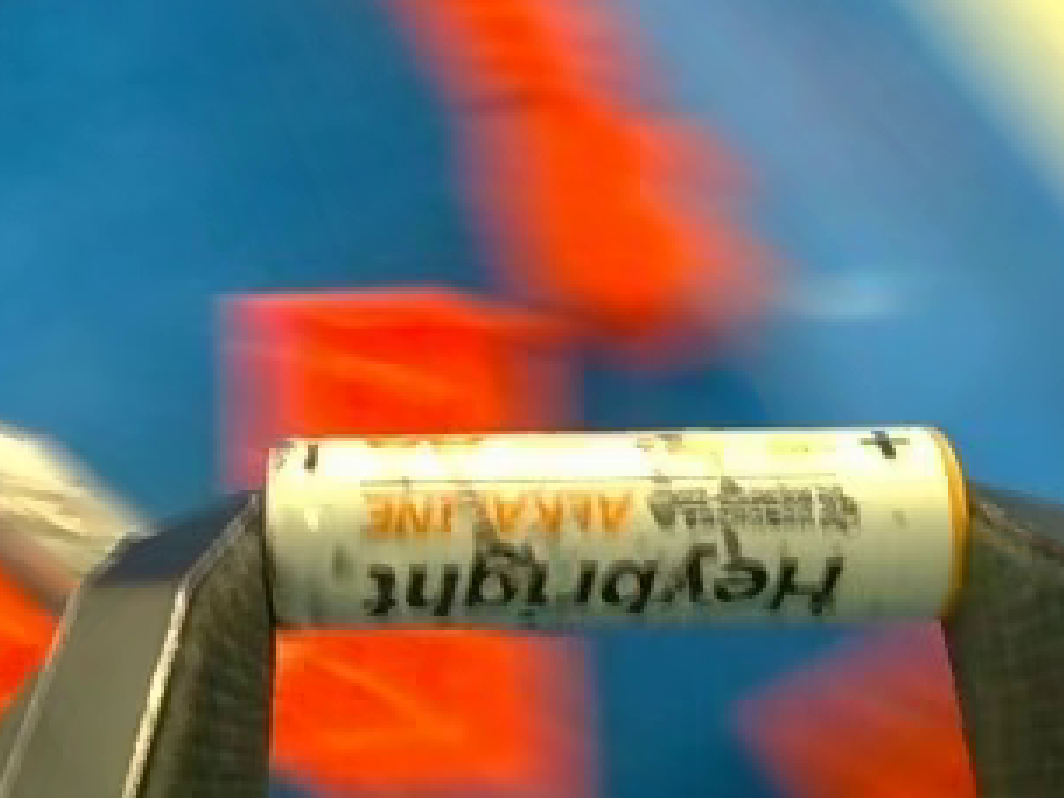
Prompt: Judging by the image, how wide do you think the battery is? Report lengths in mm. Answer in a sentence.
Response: I'd put it at 13 mm.

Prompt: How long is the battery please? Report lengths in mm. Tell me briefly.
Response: Estimated 48 mm.

